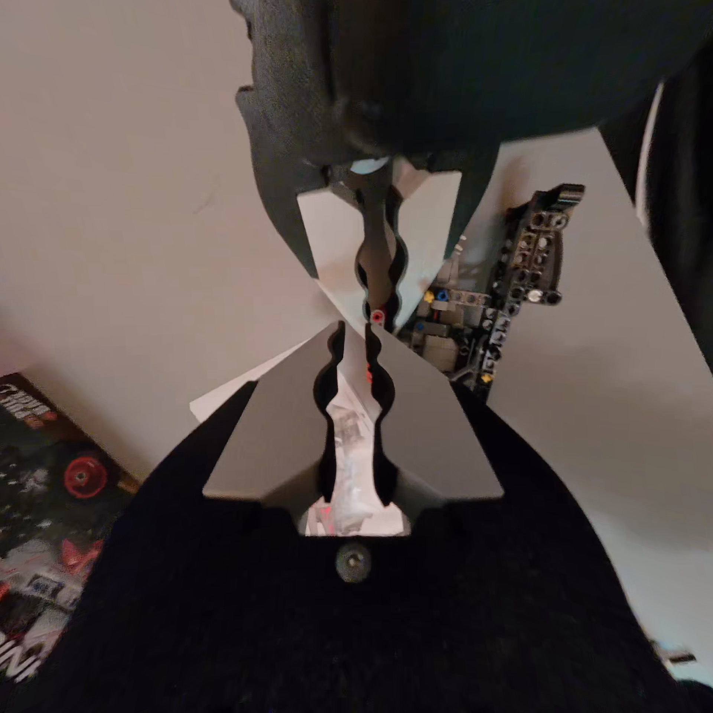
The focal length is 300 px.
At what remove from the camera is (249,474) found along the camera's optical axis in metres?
0.068

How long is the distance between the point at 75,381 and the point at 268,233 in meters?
0.203

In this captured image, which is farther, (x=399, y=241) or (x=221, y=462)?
(x=399, y=241)

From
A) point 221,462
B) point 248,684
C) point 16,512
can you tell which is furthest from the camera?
point 16,512

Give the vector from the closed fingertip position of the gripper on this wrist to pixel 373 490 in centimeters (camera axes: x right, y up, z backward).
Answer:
(1.4, -13.0, -10.5)

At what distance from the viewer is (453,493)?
6.4cm

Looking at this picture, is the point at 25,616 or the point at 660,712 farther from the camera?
the point at 25,616

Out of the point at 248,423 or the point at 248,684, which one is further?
the point at 248,423

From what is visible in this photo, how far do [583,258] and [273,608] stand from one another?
249 millimetres

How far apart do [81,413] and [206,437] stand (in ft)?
0.867

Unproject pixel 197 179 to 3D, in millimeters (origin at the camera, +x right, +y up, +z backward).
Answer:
(-105, 117, -197)

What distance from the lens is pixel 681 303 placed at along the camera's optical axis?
0.215 metres

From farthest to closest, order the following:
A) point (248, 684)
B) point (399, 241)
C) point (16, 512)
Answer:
1. point (16, 512)
2. point (399, 241)
3. point (248, 684)

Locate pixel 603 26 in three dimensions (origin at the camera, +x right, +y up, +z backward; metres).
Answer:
(0.028, 0.037, -0.034)

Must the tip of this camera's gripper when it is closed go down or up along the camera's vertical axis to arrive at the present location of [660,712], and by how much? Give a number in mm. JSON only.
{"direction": "down", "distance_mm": 61}

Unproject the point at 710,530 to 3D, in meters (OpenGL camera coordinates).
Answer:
(0.306, -0.150, -0.258)

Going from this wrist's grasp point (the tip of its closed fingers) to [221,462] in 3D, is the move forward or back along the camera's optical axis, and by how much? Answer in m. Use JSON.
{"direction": "back", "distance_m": 0.082}

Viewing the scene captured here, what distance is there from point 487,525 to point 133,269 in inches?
10.33

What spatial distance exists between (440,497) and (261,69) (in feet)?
0.398

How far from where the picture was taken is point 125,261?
21.5cm

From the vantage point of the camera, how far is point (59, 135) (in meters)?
0.193

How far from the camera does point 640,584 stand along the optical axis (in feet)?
0.918

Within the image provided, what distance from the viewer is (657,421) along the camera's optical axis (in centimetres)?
23.2

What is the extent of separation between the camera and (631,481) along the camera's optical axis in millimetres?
248

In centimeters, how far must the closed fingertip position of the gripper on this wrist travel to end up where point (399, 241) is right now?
5.0

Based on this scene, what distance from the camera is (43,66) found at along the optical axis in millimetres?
182
